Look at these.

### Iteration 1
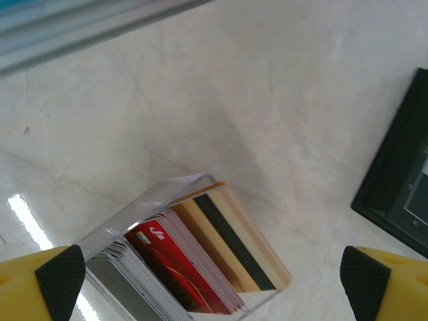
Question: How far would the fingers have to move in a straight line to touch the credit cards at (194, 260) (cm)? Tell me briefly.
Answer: Something like 7.8 centimetres.


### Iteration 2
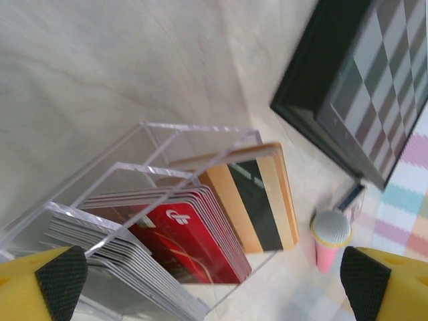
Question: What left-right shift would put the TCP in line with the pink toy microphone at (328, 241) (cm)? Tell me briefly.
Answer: About 15.9 centimetres to the right.

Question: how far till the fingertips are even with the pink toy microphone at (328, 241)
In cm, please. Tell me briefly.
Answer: 20.2 centimetres more.


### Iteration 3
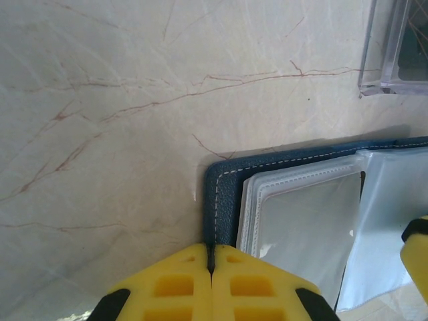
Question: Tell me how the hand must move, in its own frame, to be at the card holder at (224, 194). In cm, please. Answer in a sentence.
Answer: It needs 0.4 centimetres to the right, 2.4 centimetres up and 0.6 centimetres forward.

